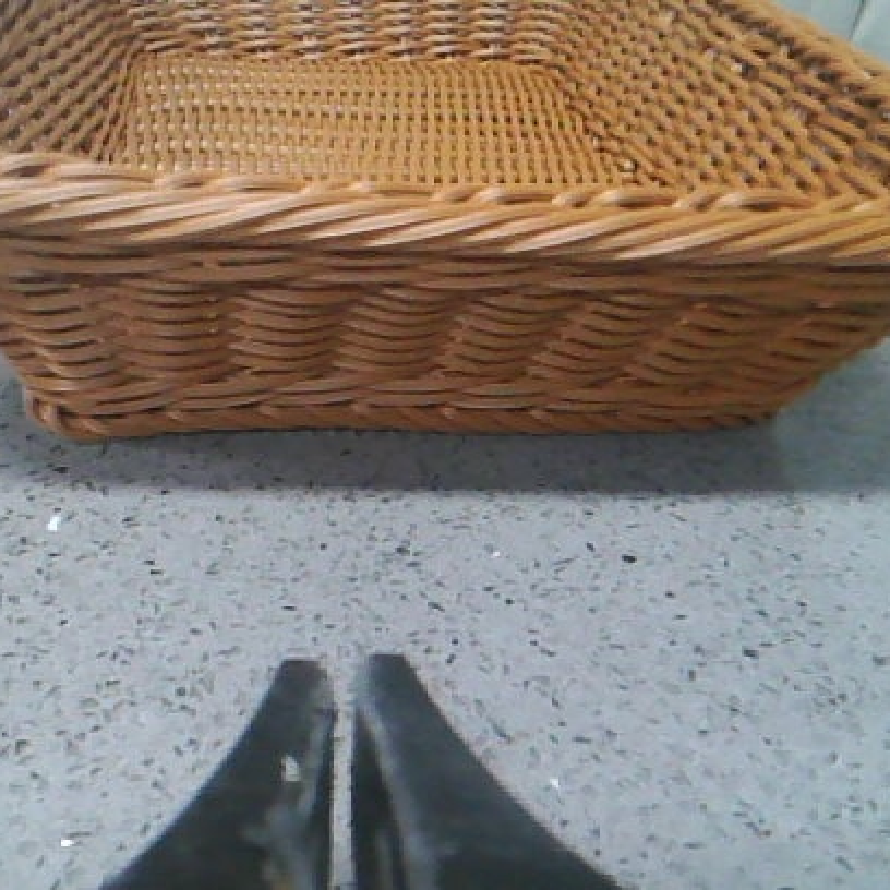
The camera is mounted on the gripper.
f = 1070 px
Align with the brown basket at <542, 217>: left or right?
right
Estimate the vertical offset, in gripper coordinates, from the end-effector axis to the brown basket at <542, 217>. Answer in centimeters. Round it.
up 5
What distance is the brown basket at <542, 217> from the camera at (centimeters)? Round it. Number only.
18
